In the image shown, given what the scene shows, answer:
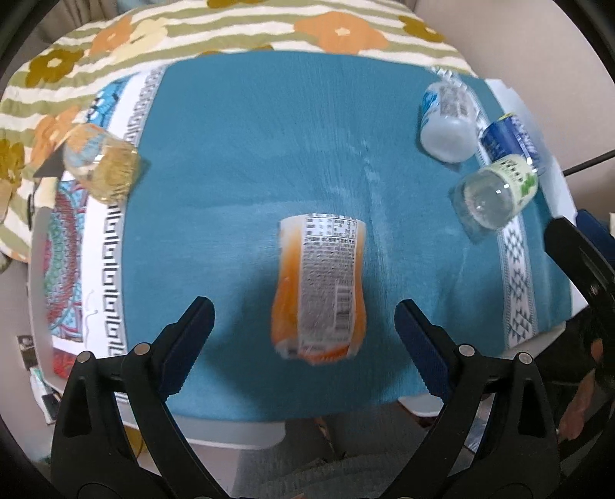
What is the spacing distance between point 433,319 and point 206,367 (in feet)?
0.641

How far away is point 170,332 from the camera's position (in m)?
0.074

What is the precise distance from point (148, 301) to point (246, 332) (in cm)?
9.0

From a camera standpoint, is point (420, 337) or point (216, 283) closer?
point (420, 337)

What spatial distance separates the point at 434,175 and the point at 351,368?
0.639ft

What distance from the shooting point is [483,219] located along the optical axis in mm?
182

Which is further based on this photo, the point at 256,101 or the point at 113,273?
the point at 256,101

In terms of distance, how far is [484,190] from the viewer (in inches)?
6.64

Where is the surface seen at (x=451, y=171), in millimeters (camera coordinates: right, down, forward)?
(155, -69, 212)

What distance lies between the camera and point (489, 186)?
0.530 feet

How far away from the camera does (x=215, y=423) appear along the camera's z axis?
0.143 metres

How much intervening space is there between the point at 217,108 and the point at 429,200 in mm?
229

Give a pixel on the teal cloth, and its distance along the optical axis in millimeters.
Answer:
(246, 161), 194 millimeters

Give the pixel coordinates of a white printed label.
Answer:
[319,291]

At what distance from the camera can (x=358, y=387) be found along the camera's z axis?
16.1 centimetres

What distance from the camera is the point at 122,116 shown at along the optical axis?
0.194m

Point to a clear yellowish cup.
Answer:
[100,165]

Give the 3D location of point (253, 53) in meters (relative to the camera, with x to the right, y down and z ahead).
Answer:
(-0.066, -0.232, 0.229)

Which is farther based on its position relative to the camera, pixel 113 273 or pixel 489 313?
pixel 489 313

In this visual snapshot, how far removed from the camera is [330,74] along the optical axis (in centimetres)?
22.6
